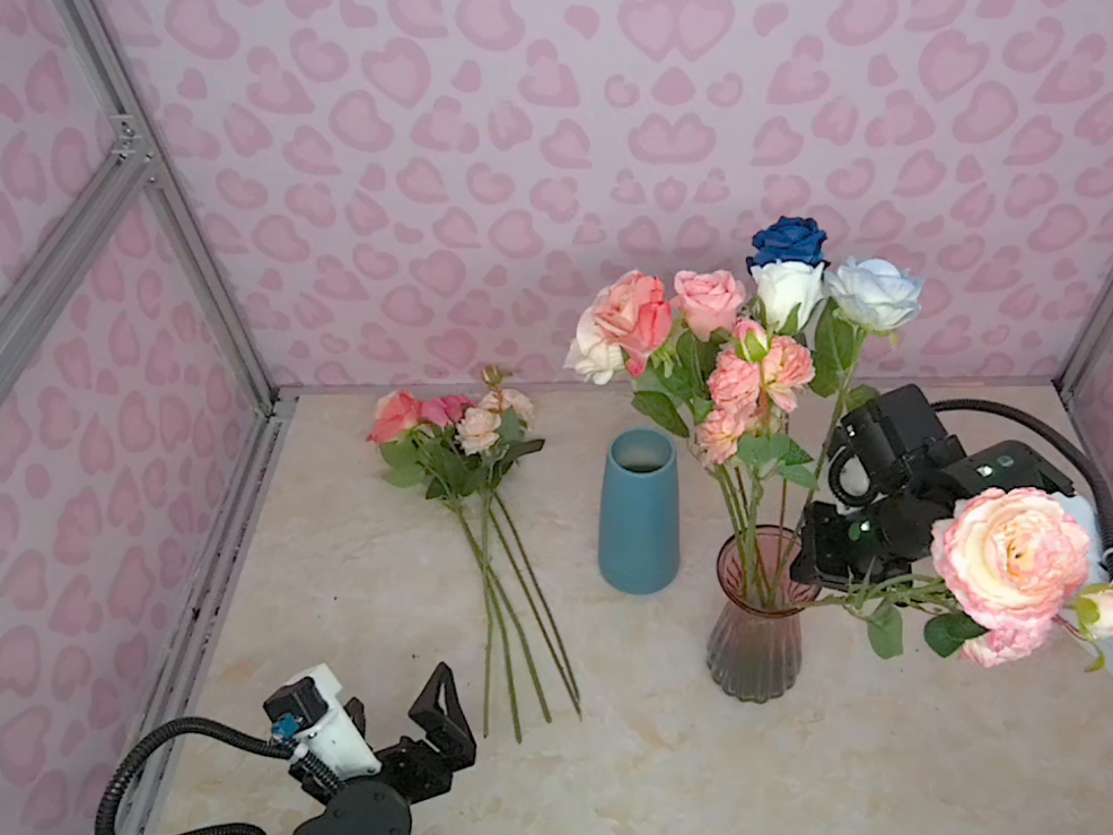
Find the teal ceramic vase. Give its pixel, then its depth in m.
(639, 520), 0.933 m
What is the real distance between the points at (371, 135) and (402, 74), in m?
0.084
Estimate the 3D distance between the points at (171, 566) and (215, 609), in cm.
8.1
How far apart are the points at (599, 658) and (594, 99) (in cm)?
63.3
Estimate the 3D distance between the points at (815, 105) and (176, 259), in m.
0.793
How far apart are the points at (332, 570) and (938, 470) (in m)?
0.751
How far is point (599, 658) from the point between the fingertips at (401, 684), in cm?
28.5
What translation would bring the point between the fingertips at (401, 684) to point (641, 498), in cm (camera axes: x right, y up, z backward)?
21.4, 15.4, -16.4
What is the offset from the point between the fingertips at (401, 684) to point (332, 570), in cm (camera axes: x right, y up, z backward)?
-16.5, 6.0, -30.5
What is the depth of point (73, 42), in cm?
85.1
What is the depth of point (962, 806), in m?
0.857
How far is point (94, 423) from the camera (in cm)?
90.5
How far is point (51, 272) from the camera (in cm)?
78.9
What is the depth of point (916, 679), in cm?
94.7
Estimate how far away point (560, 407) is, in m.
1.213
